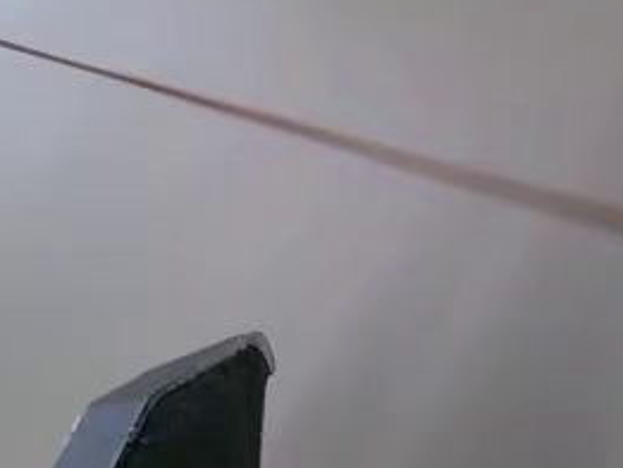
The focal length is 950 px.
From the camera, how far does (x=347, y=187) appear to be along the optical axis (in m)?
0.198

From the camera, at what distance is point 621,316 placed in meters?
0.166

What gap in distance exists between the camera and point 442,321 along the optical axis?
0.172 m

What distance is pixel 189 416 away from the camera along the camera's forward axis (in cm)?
8.5

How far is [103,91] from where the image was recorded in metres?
0.236

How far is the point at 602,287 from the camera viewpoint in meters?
0.171

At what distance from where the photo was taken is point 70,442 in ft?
0.249
